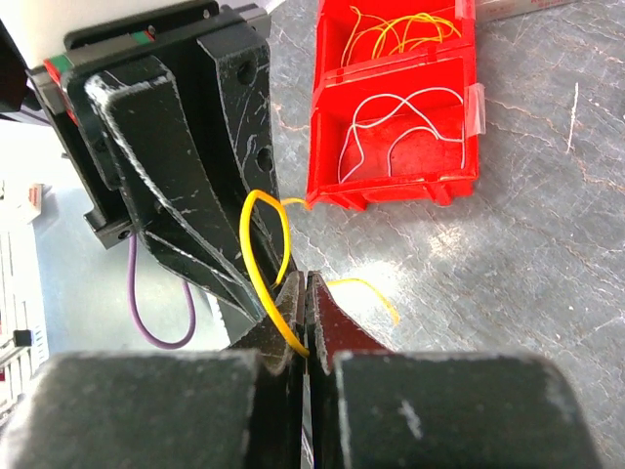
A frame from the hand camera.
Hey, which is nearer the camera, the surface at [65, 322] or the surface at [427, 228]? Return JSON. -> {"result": "surface at [427, 228]"}
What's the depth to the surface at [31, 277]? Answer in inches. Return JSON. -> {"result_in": 27.4}
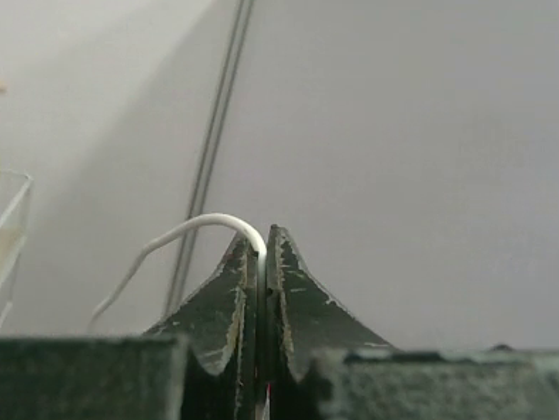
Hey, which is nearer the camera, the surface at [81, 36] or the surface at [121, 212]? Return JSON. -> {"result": "surface at [81, 36]"}
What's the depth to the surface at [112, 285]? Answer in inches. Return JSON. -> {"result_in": 46.8}
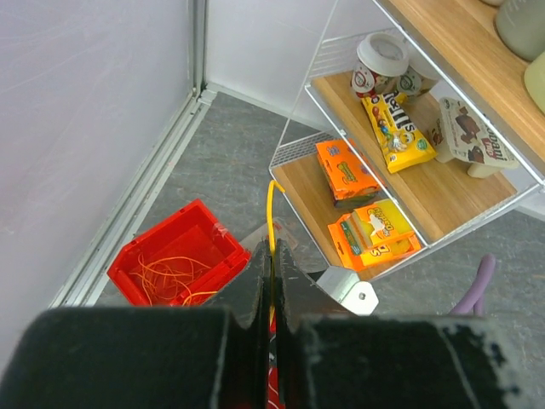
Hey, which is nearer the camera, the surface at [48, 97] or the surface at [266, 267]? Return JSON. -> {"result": "surface at [266, 267]"}
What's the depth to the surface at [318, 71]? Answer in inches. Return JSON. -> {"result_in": 19.6}
